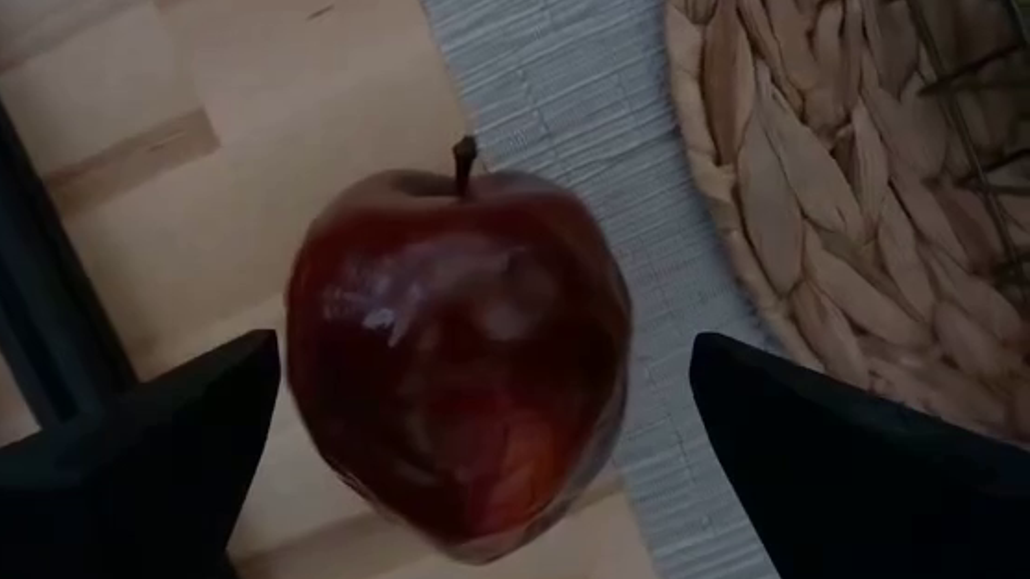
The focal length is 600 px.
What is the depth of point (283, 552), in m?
0.187
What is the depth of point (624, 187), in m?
0.170
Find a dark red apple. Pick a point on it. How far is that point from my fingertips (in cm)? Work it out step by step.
Where the fingertips would meet: pixel (497, 365), depth ≈ 11.0 cm
Dark red apple: pixel (461, 307), depth ≈ 10.3 cm
Ahead = object depth - fingertip depth = 10.3 - 11.0 = -0.7 cm
Right of the fingertips ≈ -0.7 cm
Down from the fingertips ≈ -1.1 cm
Total distance = √(ahead² + right² + down²) = √((-0.7)² + (-0.7)² + (-1.1)²) = 1.5 cm
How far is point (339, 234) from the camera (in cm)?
11.4
